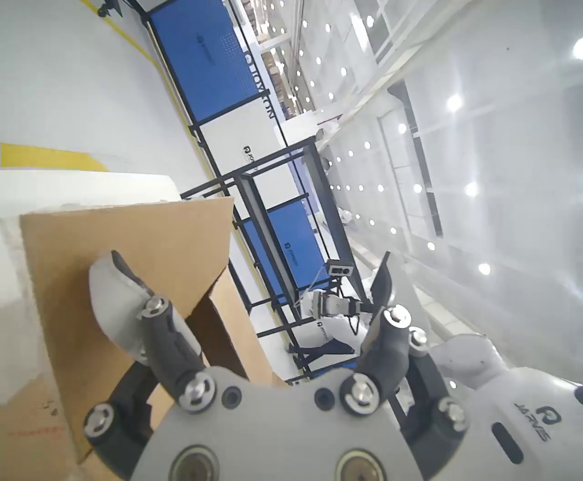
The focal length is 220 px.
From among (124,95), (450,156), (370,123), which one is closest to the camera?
(124,95)

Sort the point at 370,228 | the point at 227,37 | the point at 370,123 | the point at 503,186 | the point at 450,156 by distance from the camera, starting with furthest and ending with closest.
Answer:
the point at 370,228 → the point at 370,123 → the point at 450,156 → the point at 503,186 → the point at 227,37

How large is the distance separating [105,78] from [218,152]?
1481 millimetres

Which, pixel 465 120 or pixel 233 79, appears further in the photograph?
pixel 465 120

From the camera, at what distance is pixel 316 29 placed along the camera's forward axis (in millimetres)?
4730

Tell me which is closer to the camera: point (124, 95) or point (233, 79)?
point (124, 95)

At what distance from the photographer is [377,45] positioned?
14.678 feet

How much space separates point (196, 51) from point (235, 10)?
2.251 feet

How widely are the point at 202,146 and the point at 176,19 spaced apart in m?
1.483

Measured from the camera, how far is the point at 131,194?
0.444 metres

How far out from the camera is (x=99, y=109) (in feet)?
4.261

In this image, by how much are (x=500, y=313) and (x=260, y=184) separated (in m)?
5.678

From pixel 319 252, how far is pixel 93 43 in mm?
3083

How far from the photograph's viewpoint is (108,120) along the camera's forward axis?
135.0cm

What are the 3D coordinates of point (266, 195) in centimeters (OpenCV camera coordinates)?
(-17.1, -68.4, 304.2)

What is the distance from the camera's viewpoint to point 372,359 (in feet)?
0.222

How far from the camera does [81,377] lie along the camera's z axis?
3.95 inches

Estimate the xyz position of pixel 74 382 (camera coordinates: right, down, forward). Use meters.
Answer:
(-0.099, 0.067, 0.097)

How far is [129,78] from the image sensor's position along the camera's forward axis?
1748 mm

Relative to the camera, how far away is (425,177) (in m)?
5.325

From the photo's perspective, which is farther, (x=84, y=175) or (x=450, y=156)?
(x=450, y=156)

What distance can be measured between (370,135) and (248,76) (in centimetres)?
452.9

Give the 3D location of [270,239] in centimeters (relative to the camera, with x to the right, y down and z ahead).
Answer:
(-4.6, -2.6, 115.9)
